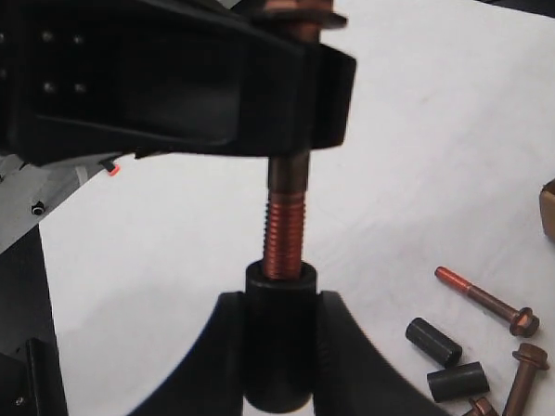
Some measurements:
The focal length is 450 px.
<question>Of the surface at [359, 165] and the surface at [497, 237], which sits deeper in the scene?</question>
<answer>Ranking the surface at [359, 165] and the surface at [497, 237] by depth, the farther comes out as the surface at [359, 165].</answer>
<question>What distance is the surface at [27, 296] from the camera at?</question>
<answer>In this image, the depth of the surface at [27, 296] is roughly 56.7 centimetres.</answer>
<question>In this photo, does the surface at [471, 344] lie less than 14 centimetres from the point the shot was taken from?</question>
<answer>nope</answer>
<question>What's the distance to the surface at [471, 215] from the camera position?</question>
<answer>The surface at [471, 215] lies at roughly 35.9 centimetres from the camera.</answer>
